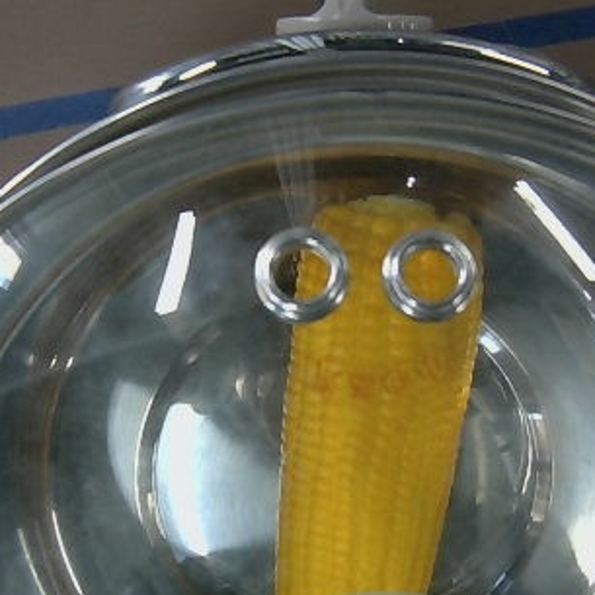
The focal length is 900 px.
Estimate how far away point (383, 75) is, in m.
0.178
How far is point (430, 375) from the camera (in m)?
0.231
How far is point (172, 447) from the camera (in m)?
0.275
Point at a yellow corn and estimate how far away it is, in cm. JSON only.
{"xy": [377, 395], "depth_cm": 23.1}
